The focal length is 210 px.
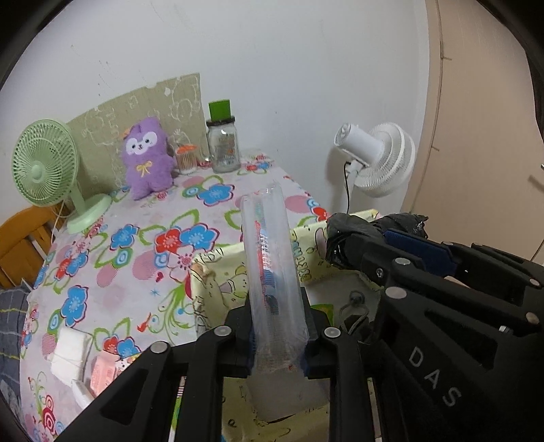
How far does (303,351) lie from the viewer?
0.236ft

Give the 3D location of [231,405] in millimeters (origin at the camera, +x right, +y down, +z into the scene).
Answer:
(-25, 97, 90)

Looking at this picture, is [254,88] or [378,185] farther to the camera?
[378,185]

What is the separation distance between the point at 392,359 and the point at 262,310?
54mm

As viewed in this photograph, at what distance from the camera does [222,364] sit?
0.209ft

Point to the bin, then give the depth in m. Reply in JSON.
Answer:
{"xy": [303, 252], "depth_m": 0.200}

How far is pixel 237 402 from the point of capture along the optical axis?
98 millimetres

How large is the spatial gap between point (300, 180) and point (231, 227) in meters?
0.514

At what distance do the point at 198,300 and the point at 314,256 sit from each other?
0.121 metres

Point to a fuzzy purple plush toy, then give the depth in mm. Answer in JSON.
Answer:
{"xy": [147, 158], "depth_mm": 417}

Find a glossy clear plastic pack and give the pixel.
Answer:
(272, 272)

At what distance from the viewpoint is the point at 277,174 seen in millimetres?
490

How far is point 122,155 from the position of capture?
1.361ft

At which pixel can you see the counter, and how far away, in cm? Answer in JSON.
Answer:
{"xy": [112, 272], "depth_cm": 27.5}

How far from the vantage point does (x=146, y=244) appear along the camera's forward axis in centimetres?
32.3

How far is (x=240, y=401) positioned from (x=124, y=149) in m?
0.585

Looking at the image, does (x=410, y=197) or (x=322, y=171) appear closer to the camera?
(x=322, y=171)

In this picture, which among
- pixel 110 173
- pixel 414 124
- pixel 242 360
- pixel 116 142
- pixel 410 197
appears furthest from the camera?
pixel 410 197

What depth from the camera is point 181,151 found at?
1.537 feet

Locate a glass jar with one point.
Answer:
[223, 150]

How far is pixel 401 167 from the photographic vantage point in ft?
1.725

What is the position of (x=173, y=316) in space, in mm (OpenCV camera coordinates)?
(-125, 98, 226)
